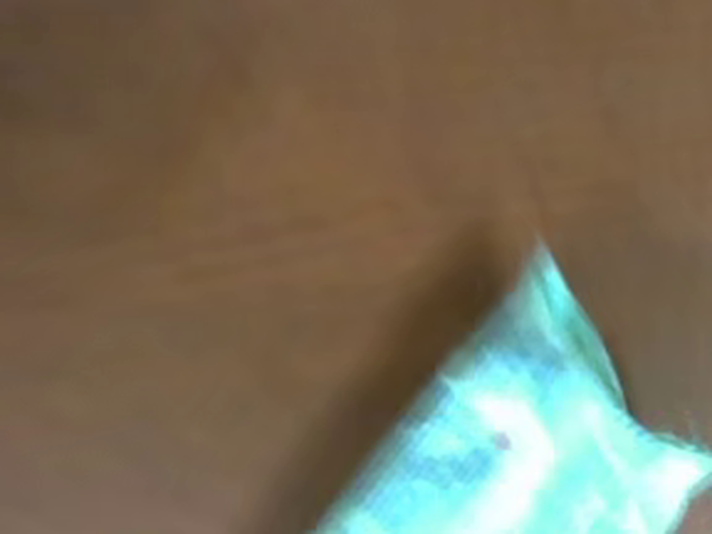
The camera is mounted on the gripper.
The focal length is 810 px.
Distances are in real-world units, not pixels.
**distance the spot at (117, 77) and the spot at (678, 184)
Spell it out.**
seventeen centimetres

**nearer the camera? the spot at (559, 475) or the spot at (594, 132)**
the spot at (559, 475)

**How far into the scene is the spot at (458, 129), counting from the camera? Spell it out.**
twenty-four centimetres

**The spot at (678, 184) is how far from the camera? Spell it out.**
twenty-three centimetres

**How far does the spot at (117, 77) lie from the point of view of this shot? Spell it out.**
twenty-six centimetres

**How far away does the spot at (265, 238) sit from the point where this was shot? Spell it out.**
twenty-five centimetres

